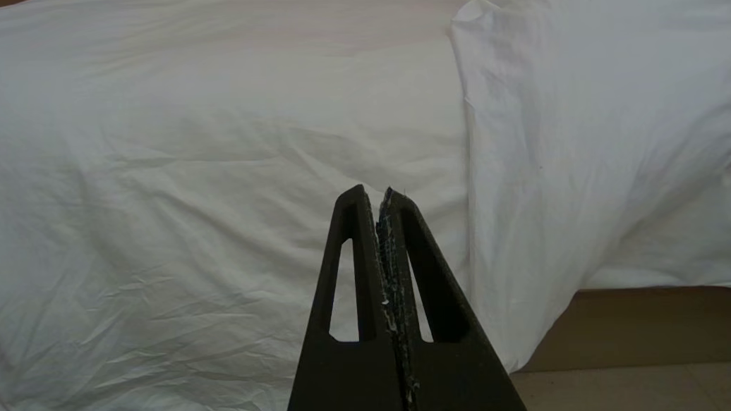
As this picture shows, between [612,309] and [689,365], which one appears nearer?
[612,309]

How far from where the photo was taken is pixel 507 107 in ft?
1.703

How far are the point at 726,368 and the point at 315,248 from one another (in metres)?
0.925

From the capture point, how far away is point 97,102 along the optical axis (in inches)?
20.23

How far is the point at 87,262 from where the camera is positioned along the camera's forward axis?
0.504m

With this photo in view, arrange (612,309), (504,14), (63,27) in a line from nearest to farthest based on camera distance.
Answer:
(504,14) < (63,27) < (612,309)

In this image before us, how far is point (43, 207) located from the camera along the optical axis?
1.611ft

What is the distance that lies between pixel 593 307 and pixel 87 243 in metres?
0.789

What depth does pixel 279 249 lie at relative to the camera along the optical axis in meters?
0.527

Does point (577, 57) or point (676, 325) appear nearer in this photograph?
point (577, 57)

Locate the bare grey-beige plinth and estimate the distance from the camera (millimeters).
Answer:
[688,326], 874 millimeters

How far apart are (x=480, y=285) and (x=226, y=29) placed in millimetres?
538

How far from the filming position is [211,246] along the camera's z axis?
51.7 centimetres

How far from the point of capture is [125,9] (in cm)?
80.7

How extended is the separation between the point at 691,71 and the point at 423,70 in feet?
0.945

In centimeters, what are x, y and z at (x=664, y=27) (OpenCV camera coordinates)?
(33.9, -20.2, 53.9)

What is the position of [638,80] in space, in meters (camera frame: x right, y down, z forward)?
(0.294, -0.135, 0.509)

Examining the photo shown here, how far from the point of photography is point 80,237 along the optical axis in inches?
19.62
